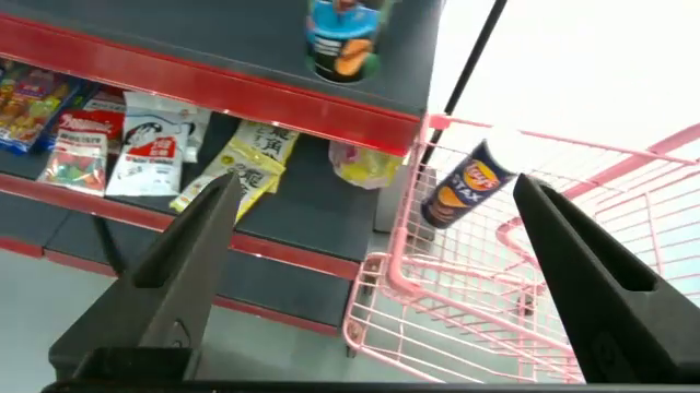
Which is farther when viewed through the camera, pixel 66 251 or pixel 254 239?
pixel 66 251

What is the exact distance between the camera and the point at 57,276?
1.053m

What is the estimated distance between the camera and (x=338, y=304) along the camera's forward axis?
1009 millimetres

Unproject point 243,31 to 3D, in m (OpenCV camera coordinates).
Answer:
(-0.096, -0.151, 0.328)

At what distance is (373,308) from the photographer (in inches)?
43.24

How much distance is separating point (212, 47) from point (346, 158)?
42.1 centimetres

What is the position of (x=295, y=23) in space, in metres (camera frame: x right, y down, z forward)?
(-0.050, -0.166, 0.344)

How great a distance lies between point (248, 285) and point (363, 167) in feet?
1.760

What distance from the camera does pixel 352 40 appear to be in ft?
0.886

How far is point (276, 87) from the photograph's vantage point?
0.308 m

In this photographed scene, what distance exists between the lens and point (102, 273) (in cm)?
103.3

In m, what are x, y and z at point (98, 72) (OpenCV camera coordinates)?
(-0.228, -0.113, 0.327)

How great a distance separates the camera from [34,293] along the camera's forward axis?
1.031 metres

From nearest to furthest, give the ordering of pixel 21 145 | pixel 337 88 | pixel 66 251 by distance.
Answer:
pixel 337 88, pixel 21 145, pixel 66 251

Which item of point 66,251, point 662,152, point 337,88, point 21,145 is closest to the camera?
point 337,88

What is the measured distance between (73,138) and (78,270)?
57.3 centimetres

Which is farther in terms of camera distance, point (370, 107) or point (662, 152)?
point (662, 152)

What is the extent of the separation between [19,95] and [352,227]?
727 mm

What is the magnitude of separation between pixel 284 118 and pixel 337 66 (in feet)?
0.226

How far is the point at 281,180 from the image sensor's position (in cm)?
73.5

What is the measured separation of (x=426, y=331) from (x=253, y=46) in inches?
40.95

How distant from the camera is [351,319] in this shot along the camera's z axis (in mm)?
1001
